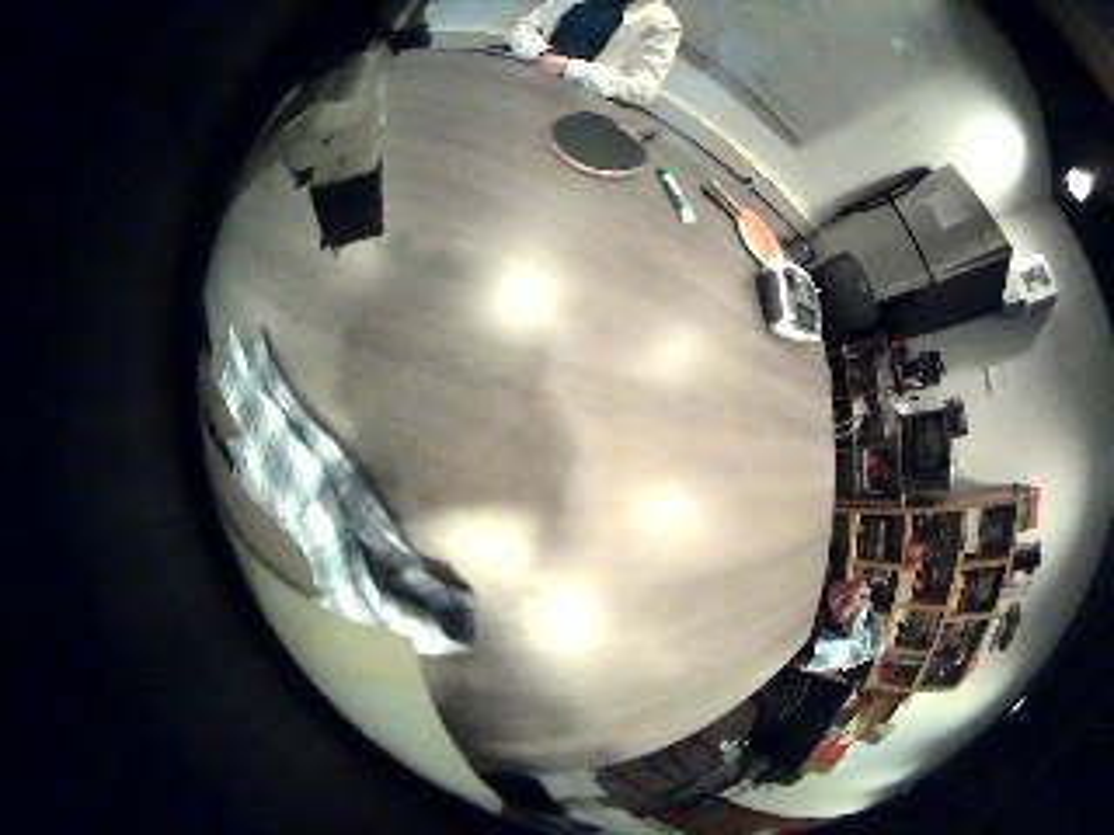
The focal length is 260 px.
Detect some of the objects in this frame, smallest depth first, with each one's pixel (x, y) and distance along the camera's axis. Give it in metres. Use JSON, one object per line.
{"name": "black ping pong paddle", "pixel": [593, 144], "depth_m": 0.301}
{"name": "white electronic device", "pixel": [788, 300], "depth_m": 0.437}

